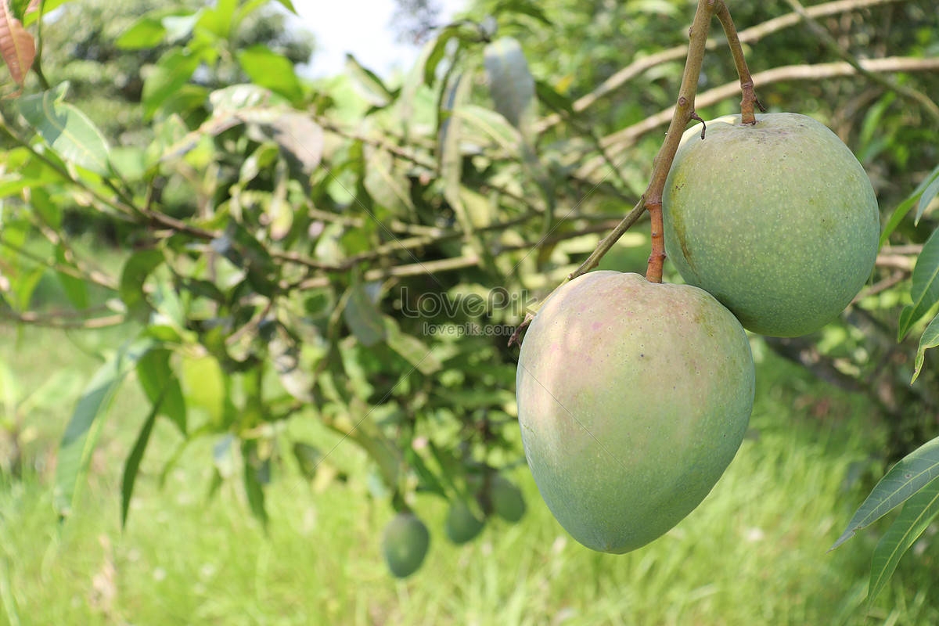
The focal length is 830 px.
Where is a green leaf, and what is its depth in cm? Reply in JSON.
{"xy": [90, 422], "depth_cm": 65.9}
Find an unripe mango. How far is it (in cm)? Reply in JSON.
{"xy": [631, 404], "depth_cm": 34.8}
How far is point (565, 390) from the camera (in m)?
0.358
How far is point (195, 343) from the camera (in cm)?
76.5
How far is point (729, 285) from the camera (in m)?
0.377
